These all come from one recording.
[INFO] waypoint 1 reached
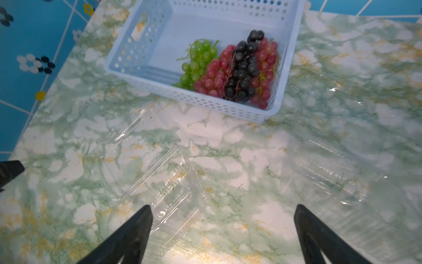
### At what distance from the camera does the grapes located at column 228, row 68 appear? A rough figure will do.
0.31 meters

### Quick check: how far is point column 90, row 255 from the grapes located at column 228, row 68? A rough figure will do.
0.31 meters

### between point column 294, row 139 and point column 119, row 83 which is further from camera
Point column 119, row 83

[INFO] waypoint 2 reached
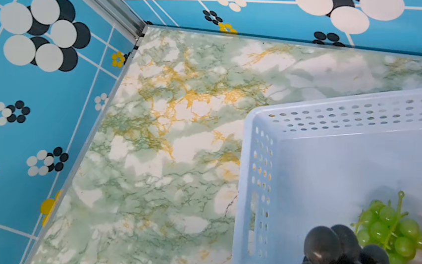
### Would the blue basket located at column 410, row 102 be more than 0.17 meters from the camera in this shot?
Yes

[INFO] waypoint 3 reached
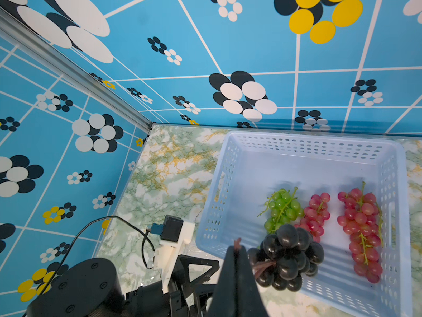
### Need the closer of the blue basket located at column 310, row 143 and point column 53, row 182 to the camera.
The blue basket located at column 310, row 143

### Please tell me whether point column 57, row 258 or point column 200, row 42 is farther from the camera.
Point column 57, row 258

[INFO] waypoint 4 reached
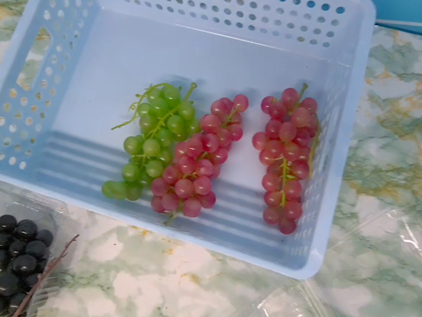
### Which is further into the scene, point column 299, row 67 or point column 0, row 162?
Point column 299, row 67

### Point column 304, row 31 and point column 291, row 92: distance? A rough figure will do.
0.08 meters

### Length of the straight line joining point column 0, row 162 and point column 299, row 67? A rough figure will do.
0.35 meters

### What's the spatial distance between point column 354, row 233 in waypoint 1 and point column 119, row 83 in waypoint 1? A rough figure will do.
0.57 meters

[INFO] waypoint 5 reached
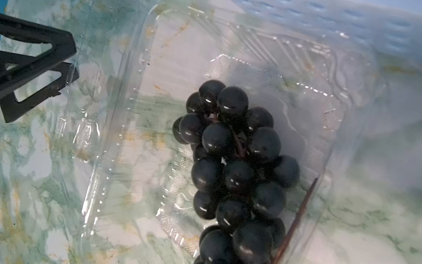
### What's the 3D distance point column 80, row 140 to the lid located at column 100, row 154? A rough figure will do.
0.03 meters

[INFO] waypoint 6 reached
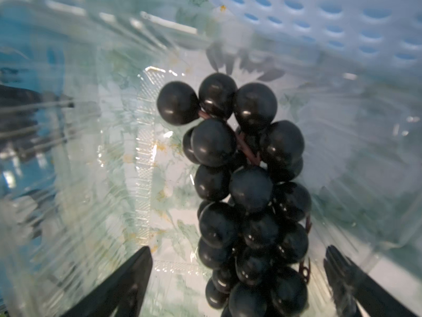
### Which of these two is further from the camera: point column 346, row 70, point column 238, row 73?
Point column 238, row 73

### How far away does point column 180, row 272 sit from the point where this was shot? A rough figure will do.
0.20 meters

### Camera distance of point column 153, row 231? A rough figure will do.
0.23 meters

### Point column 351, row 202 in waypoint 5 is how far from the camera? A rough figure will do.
0.14 meters

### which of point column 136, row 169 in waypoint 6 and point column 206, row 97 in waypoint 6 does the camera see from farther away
Point column 136, row 169 in waypoint 6

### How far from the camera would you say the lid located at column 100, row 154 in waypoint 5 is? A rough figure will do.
0.26 meters

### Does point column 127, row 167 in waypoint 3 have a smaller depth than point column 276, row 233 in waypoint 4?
No

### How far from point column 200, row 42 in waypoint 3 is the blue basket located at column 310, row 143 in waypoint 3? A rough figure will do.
0.29 meters

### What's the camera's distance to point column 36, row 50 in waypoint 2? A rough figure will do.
0.62 meters

